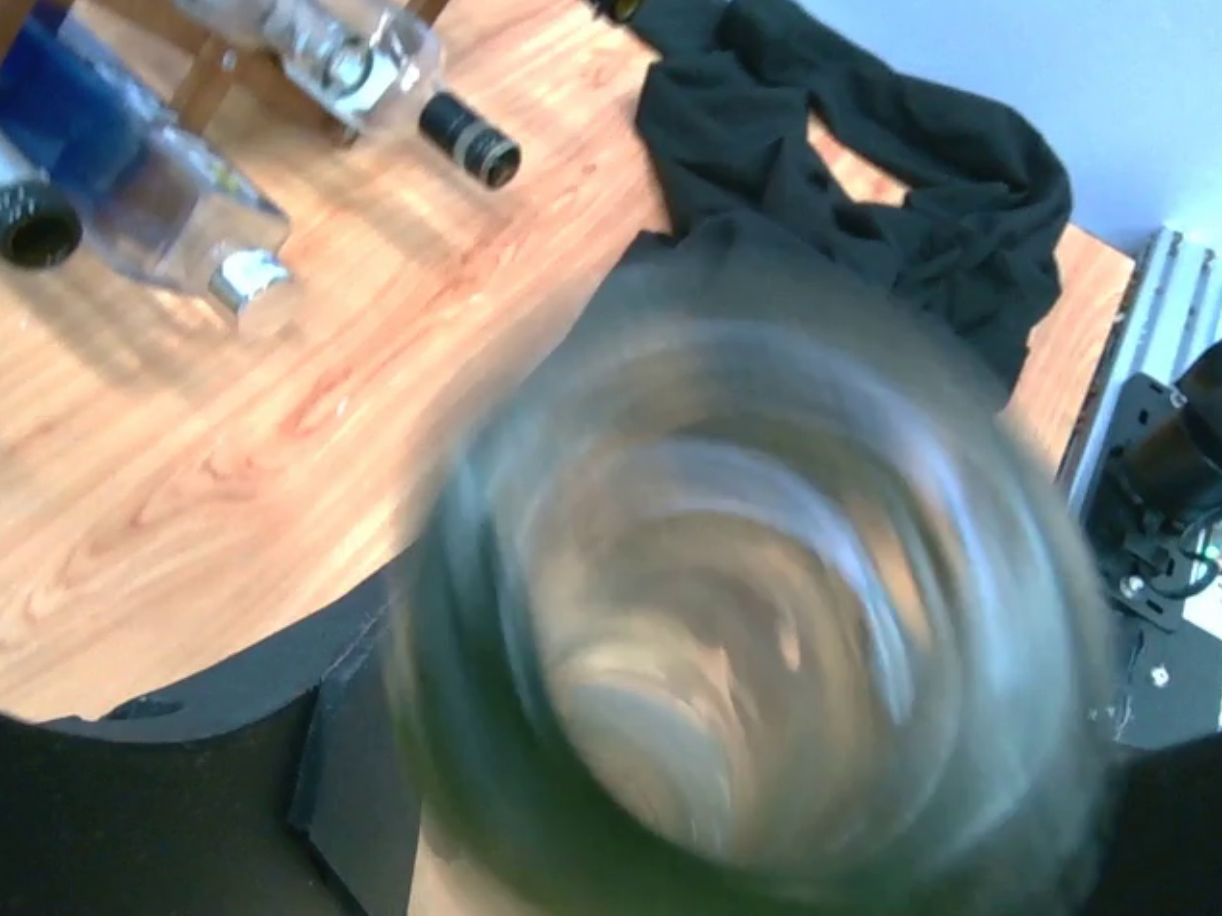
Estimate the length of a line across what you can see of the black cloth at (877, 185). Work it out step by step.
True size ≈ 30.5 cm
Edge pixels: (639, 105), (1054, 246)
Size in pixels = √((1054 - 639)² + (246 - 105)²) = 438 px
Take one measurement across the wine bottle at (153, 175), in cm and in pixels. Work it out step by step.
True size ≈ 6.5 cm
Edge pixels: (90, 242), (190, 136)
Size in pixels = √((190 - 90)² + (242 - 136)²) = 146 px
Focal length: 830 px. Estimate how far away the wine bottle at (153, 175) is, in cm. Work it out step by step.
Distance = focal length · true size / size in pixels = 830 · 6.5 / 146 = 37.0 cm
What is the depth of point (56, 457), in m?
0.38
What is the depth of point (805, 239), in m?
0.47
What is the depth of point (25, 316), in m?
0.42
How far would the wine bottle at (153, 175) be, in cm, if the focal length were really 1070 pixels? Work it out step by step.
Distance = focal length · true size / size in pixels = 1070 · 6.5 / 146 = 47.6 cm
